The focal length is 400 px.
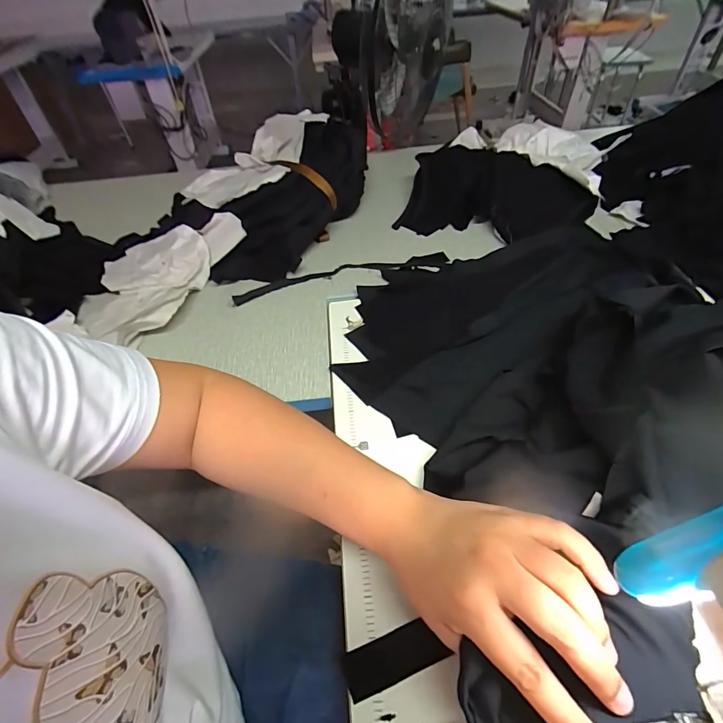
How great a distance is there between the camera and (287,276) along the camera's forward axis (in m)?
0.71

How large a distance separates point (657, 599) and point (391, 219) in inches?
29.98

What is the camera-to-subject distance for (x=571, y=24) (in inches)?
79.71

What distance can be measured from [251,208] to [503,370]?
0.52 m

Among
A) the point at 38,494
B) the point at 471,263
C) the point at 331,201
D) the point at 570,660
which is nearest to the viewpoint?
the point at 570,660

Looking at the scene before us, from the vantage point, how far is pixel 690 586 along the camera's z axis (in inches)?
5.29

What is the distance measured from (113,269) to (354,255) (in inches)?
17.50

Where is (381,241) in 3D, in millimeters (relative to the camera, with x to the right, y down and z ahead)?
(40, -236, 784)

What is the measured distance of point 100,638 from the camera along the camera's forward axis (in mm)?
222

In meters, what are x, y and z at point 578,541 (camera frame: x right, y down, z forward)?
(0.126, 0.105, 0.231)

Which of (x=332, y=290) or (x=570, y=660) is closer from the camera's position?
(x=570, y=660)

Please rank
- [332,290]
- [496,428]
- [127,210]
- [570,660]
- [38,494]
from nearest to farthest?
[570,660] → [38,494] → [496,428] → [332,290] → [127,210]

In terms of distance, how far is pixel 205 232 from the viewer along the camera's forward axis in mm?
714

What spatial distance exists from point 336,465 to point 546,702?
183 millimetres

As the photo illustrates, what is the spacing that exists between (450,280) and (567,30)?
7.517 ft

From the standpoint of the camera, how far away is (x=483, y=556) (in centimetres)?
22.6

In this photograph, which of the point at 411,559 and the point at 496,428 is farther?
the point at 496,428

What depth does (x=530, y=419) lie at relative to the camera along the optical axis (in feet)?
1.35

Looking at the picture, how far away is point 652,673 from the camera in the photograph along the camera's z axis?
21.2 centimetres

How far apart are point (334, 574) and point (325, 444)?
0.20 m

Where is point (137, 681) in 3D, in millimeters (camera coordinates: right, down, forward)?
(-133, 190, 237)

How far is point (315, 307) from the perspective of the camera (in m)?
0.65
